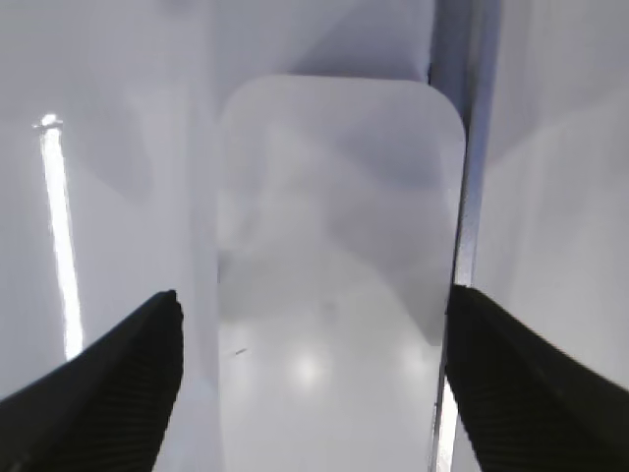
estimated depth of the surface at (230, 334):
16.3 centimeters
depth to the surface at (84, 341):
19.4 centimeters
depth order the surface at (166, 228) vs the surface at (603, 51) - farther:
The surface at (166, 228)
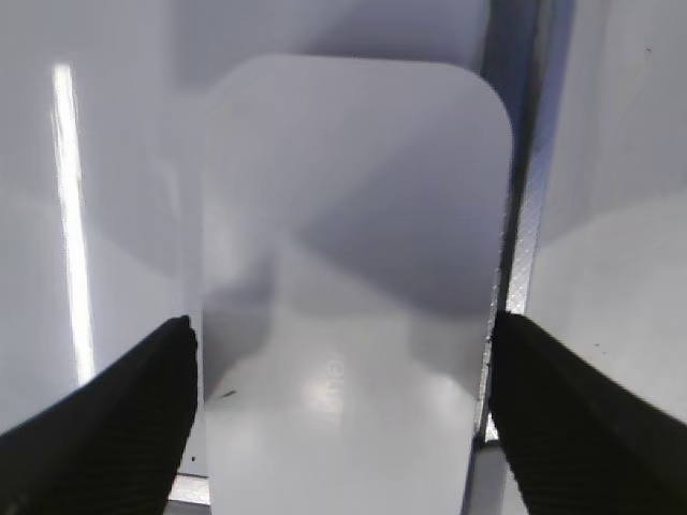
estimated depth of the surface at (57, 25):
14.7 centimeters
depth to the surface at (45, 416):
8.0 centimeters
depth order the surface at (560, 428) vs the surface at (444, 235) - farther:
The surface at (444, 235)
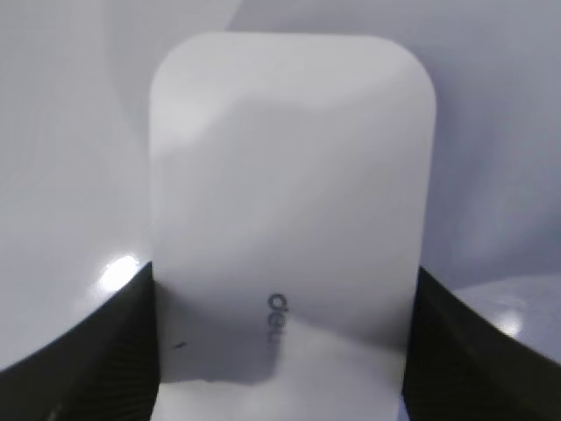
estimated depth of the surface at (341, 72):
9.0 centimeters
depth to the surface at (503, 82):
13.1 centimeters
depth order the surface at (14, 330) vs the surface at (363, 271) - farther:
The surface at (14, 330)
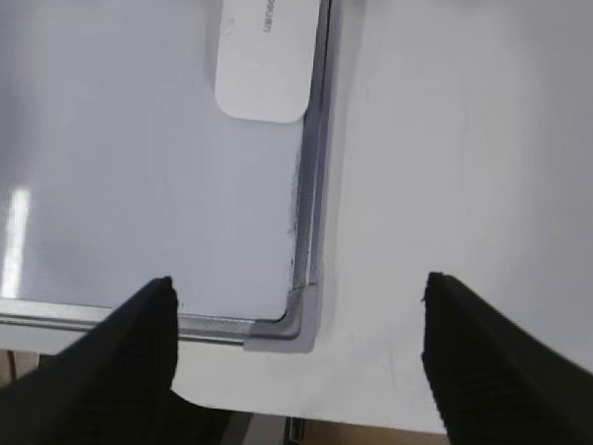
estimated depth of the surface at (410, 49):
33.9 centimeters
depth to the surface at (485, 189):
33.9 centimeters
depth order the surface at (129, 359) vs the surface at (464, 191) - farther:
The surface at (464, 191)
